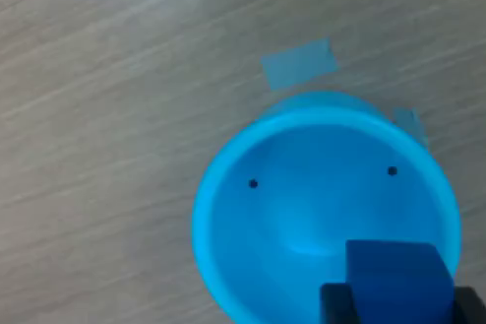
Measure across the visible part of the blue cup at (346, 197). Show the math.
Physical span: about 9.7 cm
Endpoints: (201, 272), (429, 155)
Span in the image = sqrt((429 - 201)^2 + (272 - 155)^2) = 256 px
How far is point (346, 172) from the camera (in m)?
0.29
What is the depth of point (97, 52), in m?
0.29
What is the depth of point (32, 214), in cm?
31.0
